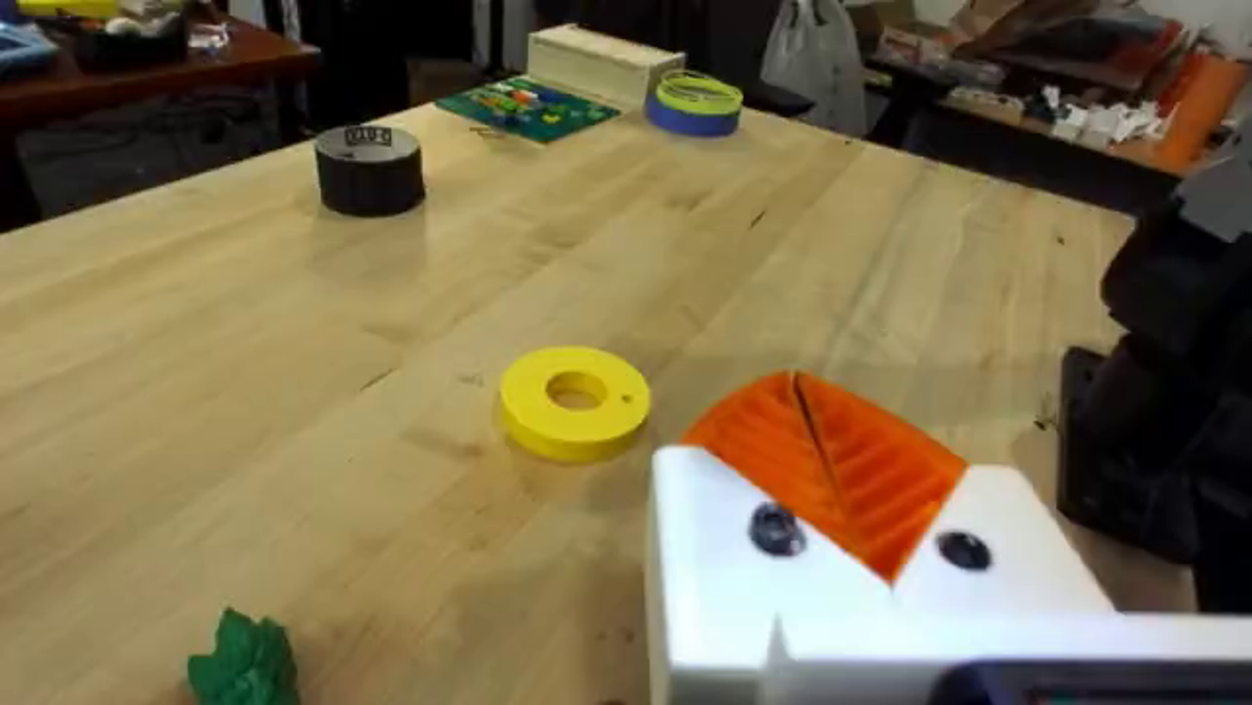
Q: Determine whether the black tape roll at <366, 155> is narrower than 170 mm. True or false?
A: true
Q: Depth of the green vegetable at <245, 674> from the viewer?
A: approximately 25.7 cm
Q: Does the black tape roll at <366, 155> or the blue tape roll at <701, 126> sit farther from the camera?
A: the blue tape roll
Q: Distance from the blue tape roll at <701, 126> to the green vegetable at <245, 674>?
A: approximately 76.0 cm
